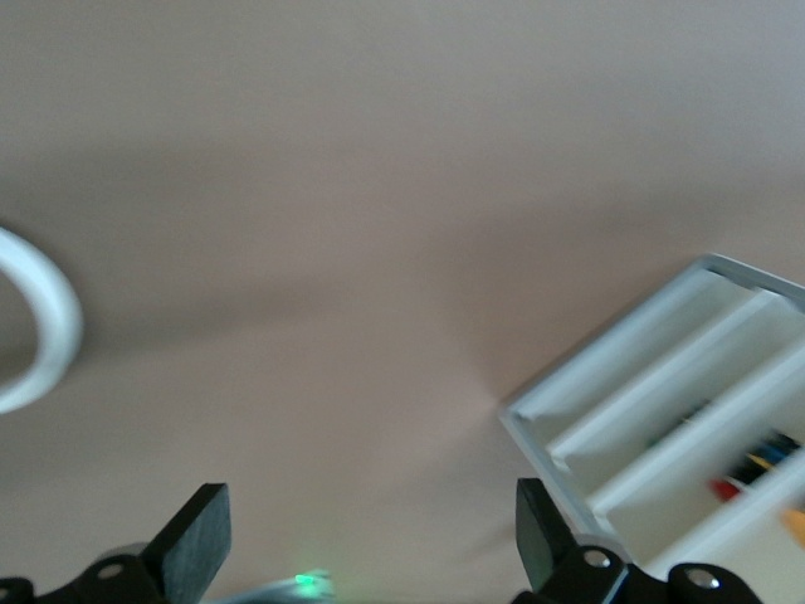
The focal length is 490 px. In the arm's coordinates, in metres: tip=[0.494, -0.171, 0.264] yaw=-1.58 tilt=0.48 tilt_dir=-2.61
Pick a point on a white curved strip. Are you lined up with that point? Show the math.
White curved strip: at (45, 288)
Going straight down, the gripper lands at: (306, 232)
Error right in the picture ≈ -0.193 m
Error up in the picture ≈ -0.019 m
Picture right, in the arm's axes = (cos(yaw), sin(yaw)) = (cos(-1.58), sin(-1.58)) = (-0.009, -1.000)
Picture up, in the arm's axes = (-sin(yaw), cos(yaw)) = (1.000, -0.009)
Move = error right · picture right + error up · picture up = -0.193 · (-0.009, -1.000) + (-0.019) · (1.000, -0.009) = (-0.017, 0.193) m
Goal = tip + move = (0.494, -0.171) + (-0.017, 0.193) = (0.477, 0.022) m
Distance to move = √((-0.017)² + 0.193²) = 0.194 m
Lined up (within 0.02 m)? 0.194 ≥ 0.02, so no
